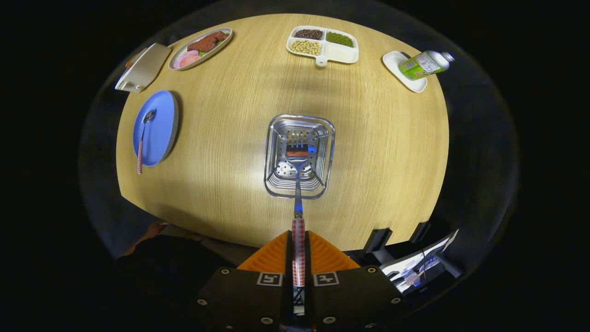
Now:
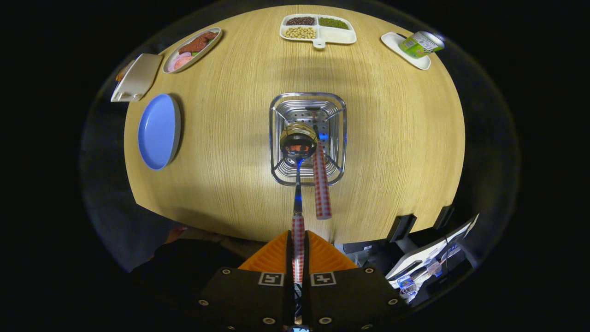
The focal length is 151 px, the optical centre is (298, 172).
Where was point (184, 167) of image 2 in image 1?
[175, 166]
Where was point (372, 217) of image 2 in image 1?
[349, 229]
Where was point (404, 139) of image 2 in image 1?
[386, 160]
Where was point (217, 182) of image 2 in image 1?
[207, 185]
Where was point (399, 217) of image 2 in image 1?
[376, 231]
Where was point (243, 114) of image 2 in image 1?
[240, 123]
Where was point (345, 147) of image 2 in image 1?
[331, 164]
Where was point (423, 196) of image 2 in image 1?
[400, 212]
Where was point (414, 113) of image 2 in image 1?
[399, 136]
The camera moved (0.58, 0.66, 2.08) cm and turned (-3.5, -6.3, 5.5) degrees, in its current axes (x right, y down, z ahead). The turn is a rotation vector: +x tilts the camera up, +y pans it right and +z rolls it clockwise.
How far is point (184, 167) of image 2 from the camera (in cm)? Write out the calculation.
In image 1: (175, 166)
Lens distortion: too large to triangulate
Depth by eye: about 26.4 cm
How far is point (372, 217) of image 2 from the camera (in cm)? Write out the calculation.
In image 1: (349, 229)
Lens distortion: too large to triangulate
Depth by eye: about 26.6 cm
